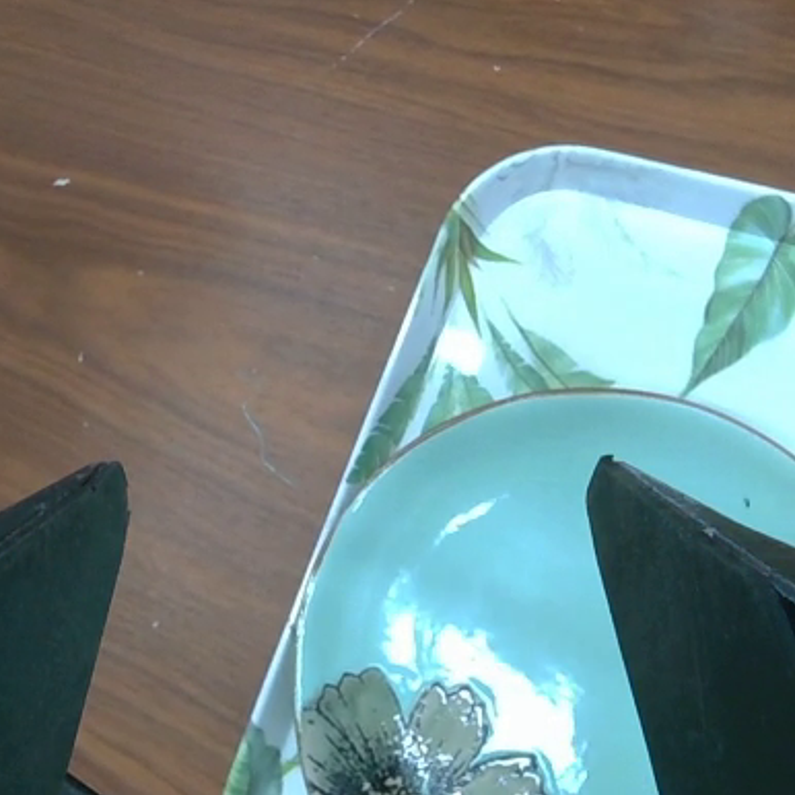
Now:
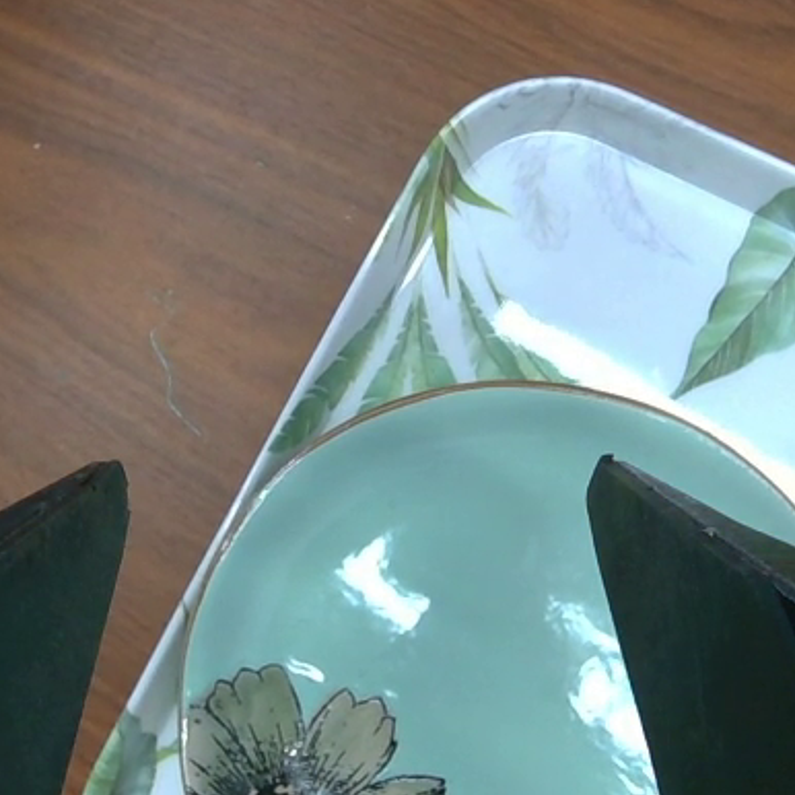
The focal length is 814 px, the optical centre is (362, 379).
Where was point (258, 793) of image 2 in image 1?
[371, 786]
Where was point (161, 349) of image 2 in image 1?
[252, 417]
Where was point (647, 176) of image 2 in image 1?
[632, 213]
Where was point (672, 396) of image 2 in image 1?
[684, 391]
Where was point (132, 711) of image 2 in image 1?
[256, 723]
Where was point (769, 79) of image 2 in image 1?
[723, 120]
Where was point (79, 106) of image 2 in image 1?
[170, 236]
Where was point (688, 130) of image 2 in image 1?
[656, 170]
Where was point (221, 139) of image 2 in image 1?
[283, 243]
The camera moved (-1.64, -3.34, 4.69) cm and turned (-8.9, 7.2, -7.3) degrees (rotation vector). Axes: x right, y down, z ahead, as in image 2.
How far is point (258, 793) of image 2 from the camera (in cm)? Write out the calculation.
Match in image 1: (371, 786)
Lens distortion: small
With the camera's turn undone = (371, 786) rotated by (8.9, -7.2, 7.3) degrees = (229, 633)
Parallax in y = 633 - 793 = -160 px
Pixels from centre = 633 - 379 = 254 px
Depth = (focal length * move down - pixels from centre * move ahead) / parallax = (814 * (-3.34) - 254 * 4.69) / (-160) = (-2718.76 - 1191.26) / (-160) = -3910.02 / (-160) = 24.4 cm
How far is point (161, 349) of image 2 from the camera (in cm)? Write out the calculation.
Match in image 1: (252, 417)
Lens distortion: small
With the camera's turn undone = (252, 417) rotated by (8.9, -7.2, 7.3) degrees = (149, 268)
Parallax in y = 268 - 349 = -81 px
Pixels from centre = 268 - 379 = -111 px
Depth = (focal length * move down - pixels from centre * move ahead) / parallax = (814 * (-3.34) - (-111) * 4.69) / (-81) = (-2718.76 - (-520.59)) / (-81) = -2198.17 / (-81) = 27.1 cm
